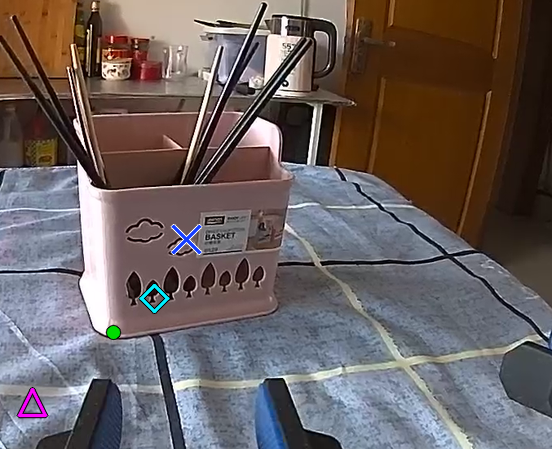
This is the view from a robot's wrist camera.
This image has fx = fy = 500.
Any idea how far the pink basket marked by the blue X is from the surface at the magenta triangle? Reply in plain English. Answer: distance from the pink basket marked by the blue X to the surface at the magenta triangle is roughly 0.15 metres
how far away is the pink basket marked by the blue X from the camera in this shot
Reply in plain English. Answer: The depth of the pink basket marked by the blue X is 0.34 metres.
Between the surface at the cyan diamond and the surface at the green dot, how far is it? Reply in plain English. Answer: The estimated distance from the surface at the cyan diamond to the surface at the green dot is 0.04 metres.
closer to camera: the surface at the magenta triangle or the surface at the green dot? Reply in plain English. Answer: Measured from the camera, the closer of the surface at the magenta triangle and the surface at the green dot is the surface at the magenta triangle.
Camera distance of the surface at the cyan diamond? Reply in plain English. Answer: Looking through the camera, the surface at the cyan diamond is about 0.35 metres away.
